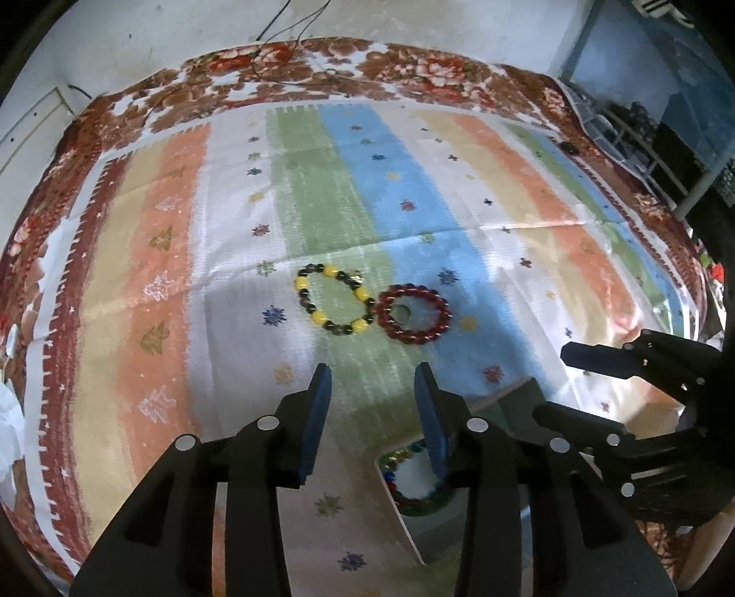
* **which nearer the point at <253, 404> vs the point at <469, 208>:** The point at <253, 404>
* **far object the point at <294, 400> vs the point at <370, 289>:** The point at <370, 289>
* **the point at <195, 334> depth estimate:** 0.234 meters
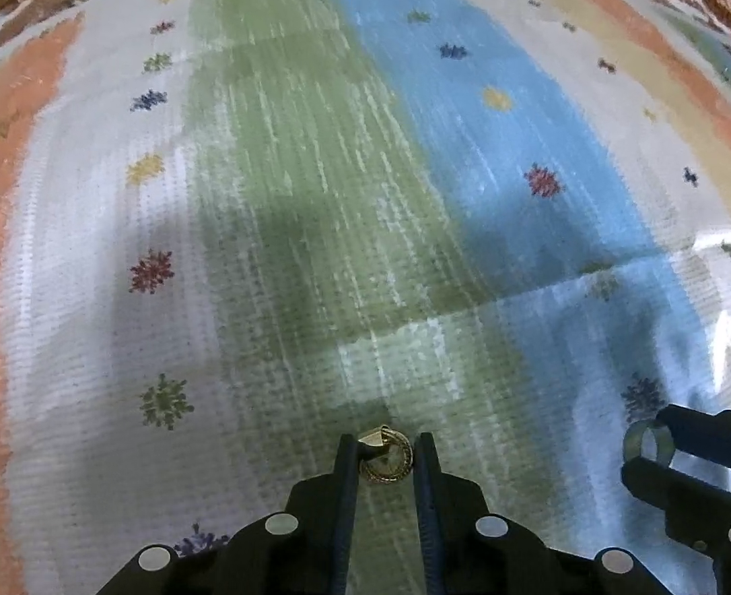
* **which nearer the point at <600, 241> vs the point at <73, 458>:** The point at <73, 458>
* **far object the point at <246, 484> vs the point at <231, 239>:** The point at <231, 239>
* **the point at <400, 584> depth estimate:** 0.119 meters
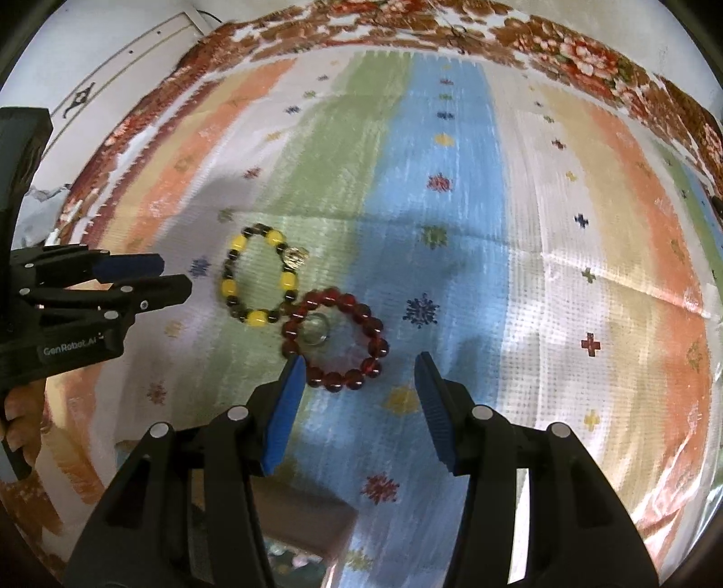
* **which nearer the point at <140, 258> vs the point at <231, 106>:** The point at <140, 258>
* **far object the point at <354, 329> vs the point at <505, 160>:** The point at <505, 160>
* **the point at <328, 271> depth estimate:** 0.203 meters
